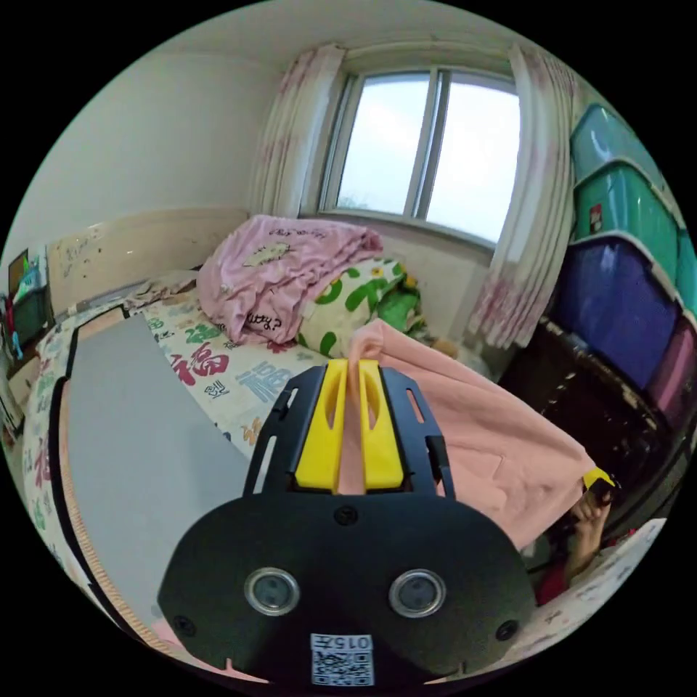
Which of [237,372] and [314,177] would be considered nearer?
[237,372]

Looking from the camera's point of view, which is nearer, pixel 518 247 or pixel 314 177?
pixel 518 247

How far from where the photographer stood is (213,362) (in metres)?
0.847

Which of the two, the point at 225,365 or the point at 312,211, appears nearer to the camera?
the point at 225,365

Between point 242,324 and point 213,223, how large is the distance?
214.5cm

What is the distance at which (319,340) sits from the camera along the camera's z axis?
1.045 meters

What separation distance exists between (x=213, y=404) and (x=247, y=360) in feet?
1.015

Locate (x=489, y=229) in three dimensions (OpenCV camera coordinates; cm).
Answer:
(121.0, -109.7, 132.0)

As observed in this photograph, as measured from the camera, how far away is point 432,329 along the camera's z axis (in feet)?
5.473

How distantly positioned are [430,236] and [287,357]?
1464 millimetres

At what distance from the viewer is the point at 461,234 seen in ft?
4.323

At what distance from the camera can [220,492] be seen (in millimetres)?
406

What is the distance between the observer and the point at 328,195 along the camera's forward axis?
201.1 cm

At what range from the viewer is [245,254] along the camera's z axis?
49.79 inches

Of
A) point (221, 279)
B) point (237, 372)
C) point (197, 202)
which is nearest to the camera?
point (237, 372)

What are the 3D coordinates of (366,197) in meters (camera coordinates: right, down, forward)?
(0.174, -1.743, 1.849)

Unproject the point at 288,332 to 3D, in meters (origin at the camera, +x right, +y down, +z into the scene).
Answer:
(-0.338, -0.127, 1.078)

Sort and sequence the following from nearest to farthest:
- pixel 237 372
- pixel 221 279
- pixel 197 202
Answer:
pixel 237 372
pixel 221 279
pixel 197 202

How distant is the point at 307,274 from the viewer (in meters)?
1.095

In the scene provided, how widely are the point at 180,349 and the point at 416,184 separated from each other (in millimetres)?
2316

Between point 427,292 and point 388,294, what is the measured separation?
1.641 feet

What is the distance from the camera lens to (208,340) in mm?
988

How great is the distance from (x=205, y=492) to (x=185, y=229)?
2790mm
